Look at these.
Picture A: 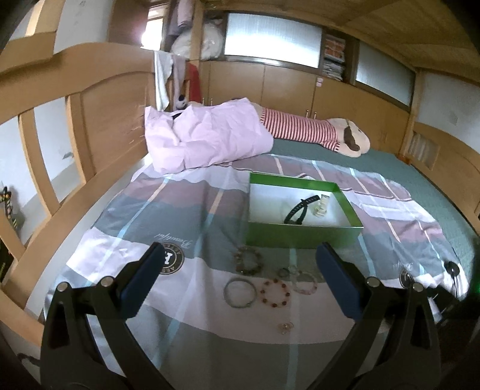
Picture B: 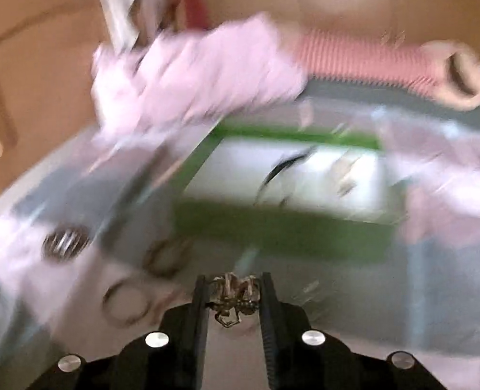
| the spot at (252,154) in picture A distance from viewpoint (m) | 0.779 |
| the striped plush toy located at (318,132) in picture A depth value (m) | 1.055 |
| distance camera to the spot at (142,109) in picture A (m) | 0.582 |
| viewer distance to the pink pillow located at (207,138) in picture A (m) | 0.668 |
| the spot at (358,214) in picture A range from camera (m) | 0.479 |
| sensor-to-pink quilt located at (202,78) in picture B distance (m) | 0.671 |
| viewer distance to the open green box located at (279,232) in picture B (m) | 0.331 |
